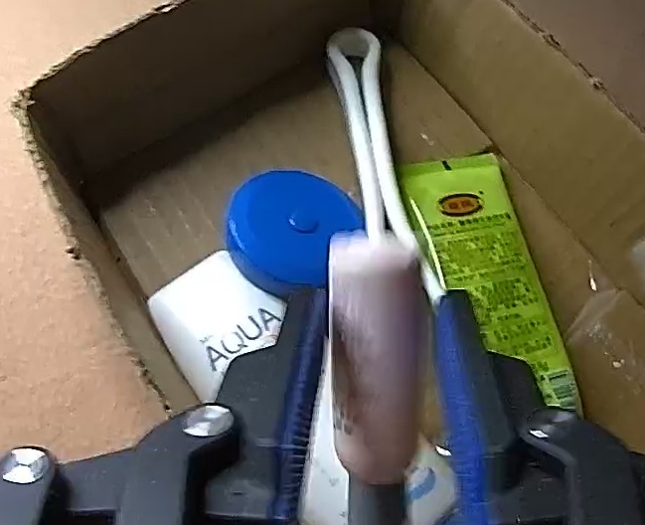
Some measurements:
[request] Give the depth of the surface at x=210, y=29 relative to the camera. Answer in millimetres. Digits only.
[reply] 212
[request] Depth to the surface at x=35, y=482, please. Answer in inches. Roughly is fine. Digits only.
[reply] 3
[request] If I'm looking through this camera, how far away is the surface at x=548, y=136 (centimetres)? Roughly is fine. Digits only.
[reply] 23
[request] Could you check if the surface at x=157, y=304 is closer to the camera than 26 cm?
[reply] Yes.
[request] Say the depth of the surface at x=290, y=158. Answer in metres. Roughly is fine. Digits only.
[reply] 0.24
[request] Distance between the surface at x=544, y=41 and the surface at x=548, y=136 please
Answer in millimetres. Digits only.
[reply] 40
